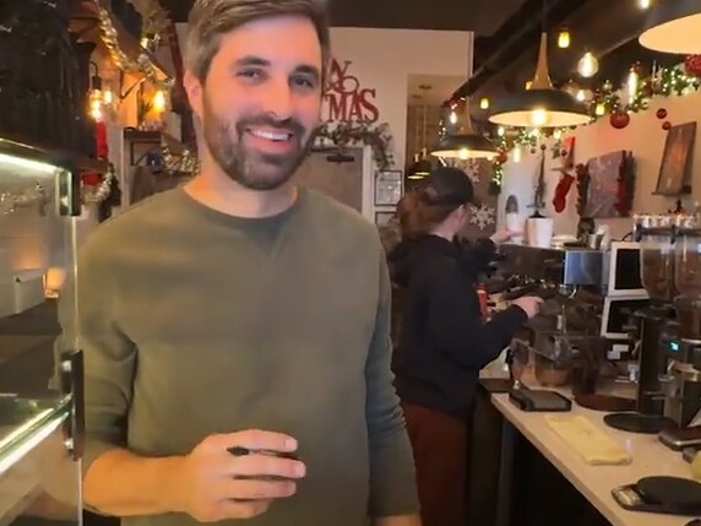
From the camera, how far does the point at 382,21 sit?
7157 millimetres

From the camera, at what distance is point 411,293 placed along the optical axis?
304 centimetres

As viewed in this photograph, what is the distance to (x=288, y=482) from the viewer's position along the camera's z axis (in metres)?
1.14

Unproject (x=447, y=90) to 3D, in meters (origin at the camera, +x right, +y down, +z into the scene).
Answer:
(1.10, -1.94, 9.58)

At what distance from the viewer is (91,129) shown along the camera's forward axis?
3.87 metres

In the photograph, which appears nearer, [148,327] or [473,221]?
[148,327]

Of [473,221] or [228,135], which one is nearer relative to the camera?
[228,135]

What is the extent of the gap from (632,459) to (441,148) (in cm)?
479

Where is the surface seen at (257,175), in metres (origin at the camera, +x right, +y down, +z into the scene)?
(-0.14, -0.13, 1.31)

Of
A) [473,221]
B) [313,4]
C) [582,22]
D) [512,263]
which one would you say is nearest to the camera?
[313,4]

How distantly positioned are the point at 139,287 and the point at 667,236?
204cm

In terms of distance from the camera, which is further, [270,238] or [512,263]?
[512,263]

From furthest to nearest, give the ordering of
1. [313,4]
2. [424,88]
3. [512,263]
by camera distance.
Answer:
[424,88]
[512,263]
[313,4]

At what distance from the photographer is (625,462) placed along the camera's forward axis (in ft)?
7.57

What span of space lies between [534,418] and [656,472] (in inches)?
27.9

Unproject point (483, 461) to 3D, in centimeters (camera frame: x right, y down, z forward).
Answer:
(59, 88, 377)

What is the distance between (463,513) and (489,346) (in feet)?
2.55

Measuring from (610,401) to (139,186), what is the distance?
145 inches

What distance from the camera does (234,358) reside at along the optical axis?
4.49 ft

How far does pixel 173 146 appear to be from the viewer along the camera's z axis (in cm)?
578

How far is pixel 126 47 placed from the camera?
4.53 m

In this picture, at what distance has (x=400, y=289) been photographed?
328 cm

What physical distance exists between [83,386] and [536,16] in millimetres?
7462
